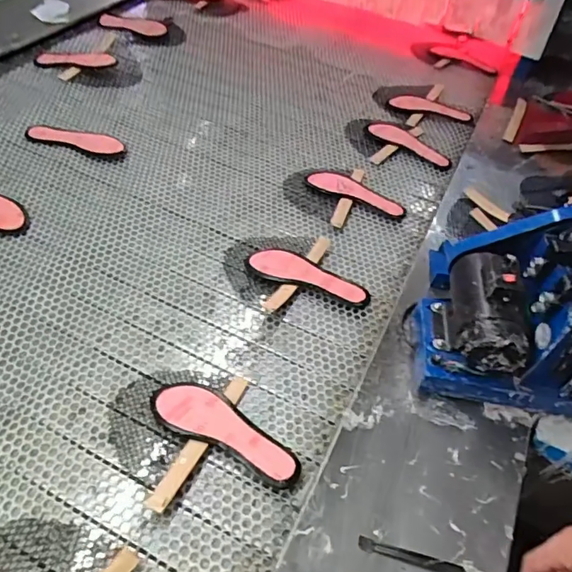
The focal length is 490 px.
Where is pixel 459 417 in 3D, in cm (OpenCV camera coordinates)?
(25.4, 19.3, 72.0)

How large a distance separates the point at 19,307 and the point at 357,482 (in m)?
0.593

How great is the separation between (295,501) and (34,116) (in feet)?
3.421

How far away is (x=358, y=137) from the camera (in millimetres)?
1208

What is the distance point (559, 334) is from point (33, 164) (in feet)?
3.369

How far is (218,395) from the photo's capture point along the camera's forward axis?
0.722 m

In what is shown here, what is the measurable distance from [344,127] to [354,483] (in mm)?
887

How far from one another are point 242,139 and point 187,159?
0.162 meters

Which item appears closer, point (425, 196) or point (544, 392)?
point (544, 392)

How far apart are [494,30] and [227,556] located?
4.695 feet

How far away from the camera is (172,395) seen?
2.329ft

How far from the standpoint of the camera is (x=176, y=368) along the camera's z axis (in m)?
0.760

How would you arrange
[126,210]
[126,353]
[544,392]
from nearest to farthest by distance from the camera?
[544,392], [126,353], [126,210]

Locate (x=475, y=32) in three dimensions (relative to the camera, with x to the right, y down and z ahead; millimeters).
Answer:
(546, -731, 1417)

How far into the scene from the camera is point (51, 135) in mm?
1096

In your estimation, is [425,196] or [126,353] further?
[425,196]

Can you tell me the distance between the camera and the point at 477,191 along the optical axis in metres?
1.077

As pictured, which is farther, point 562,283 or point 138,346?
point 138,346

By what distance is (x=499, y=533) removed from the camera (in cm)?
61.8

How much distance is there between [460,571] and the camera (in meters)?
0.587

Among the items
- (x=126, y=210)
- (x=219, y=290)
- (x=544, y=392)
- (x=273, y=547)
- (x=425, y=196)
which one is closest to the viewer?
(x=273, y=547)

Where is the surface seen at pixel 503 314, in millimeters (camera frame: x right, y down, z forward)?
(282, 36, 641)

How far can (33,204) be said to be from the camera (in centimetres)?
96.1
